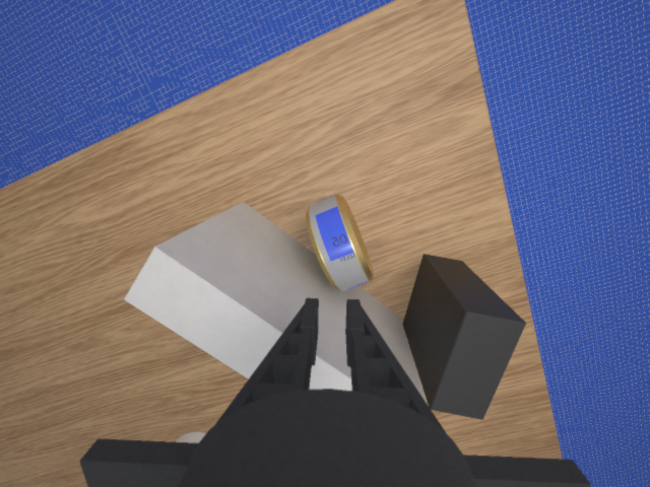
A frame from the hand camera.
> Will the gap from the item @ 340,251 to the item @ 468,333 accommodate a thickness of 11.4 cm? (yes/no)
No.
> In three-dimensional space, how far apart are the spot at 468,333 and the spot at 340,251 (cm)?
10.7 cm.
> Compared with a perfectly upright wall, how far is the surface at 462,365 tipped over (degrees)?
90°.
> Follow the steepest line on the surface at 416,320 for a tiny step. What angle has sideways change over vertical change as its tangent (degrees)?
0°.
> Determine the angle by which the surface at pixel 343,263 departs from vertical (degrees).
83°.
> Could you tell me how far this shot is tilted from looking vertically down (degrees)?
18°.
